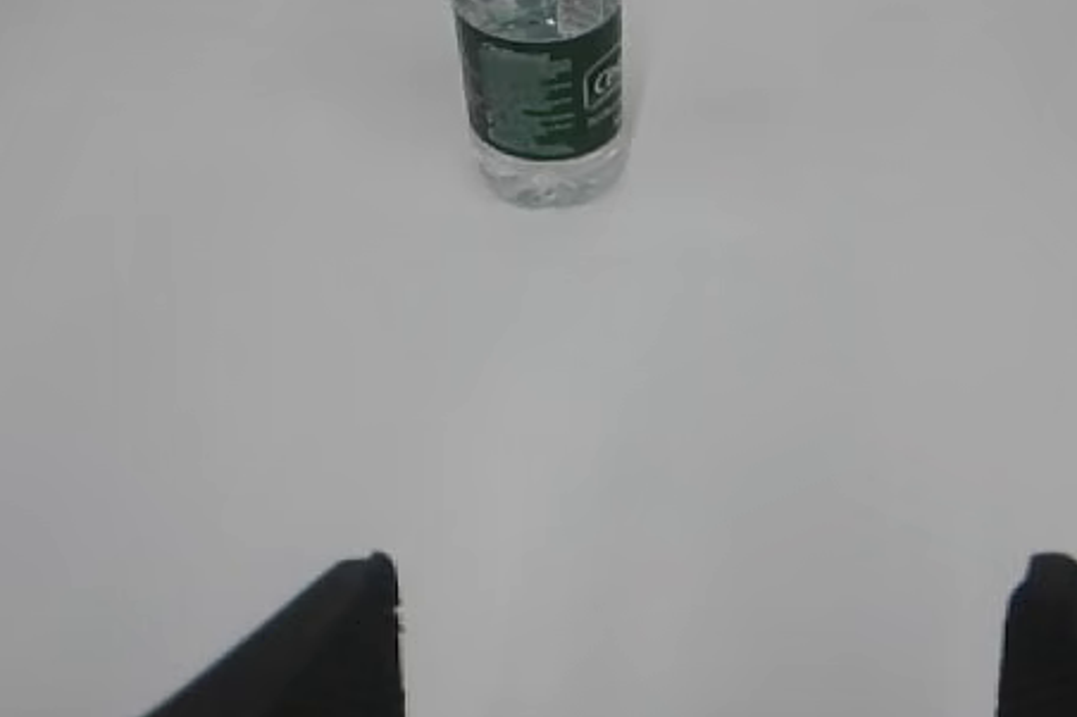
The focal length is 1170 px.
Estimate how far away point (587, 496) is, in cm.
38.4
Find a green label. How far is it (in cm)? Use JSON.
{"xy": [546, 98], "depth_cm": 41.9}
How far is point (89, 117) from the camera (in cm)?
47.5
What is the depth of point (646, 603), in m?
0.36
